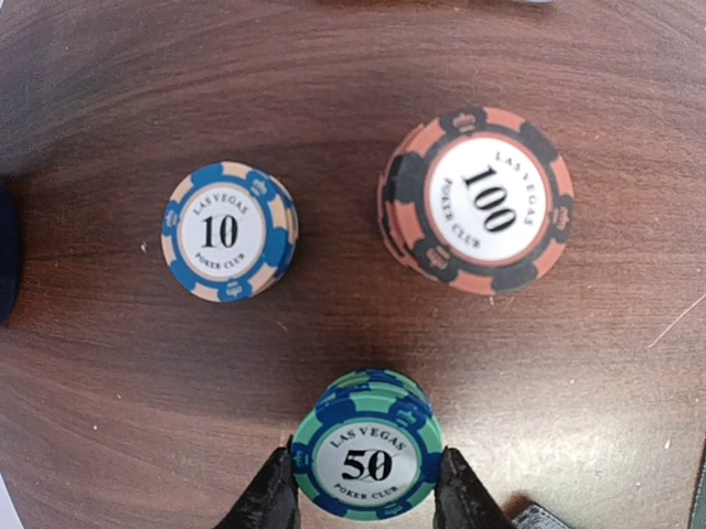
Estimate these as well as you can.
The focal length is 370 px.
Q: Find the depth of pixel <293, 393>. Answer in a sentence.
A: The depth is 11.9 centimetres.
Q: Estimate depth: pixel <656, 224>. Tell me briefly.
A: Roughly 10.9 centimetres from the viewpoint.
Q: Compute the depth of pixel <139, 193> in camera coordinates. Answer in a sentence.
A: It's 11.7 centimetres away.
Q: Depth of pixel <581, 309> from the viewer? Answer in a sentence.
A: Its depth is about 11.3 centimetres.
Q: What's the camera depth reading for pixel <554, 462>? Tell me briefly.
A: 11.7 centimetres or so.
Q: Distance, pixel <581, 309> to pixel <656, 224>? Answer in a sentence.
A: I get 4.7 centimetres.
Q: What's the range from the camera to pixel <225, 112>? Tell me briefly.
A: Around 11.3 centimetres.
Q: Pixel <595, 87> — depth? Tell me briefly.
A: 10.7 centimetres from the camera.
